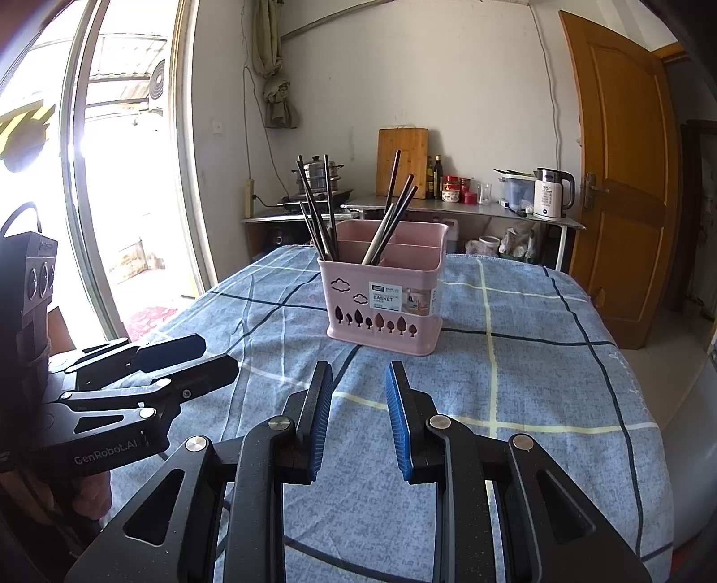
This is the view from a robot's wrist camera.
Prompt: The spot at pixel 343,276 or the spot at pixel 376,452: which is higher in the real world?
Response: the spot at pixel 343,276

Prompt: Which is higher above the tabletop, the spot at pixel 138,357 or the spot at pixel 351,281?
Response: the spot at pixel 138,357

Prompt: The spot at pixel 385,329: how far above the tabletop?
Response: 23mm

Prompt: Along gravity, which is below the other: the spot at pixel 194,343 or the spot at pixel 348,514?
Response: the spot at pixel 348,514

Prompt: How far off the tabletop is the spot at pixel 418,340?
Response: 15mm

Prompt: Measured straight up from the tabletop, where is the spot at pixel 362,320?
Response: 29mm

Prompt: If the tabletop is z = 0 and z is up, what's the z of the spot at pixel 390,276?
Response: 96mm

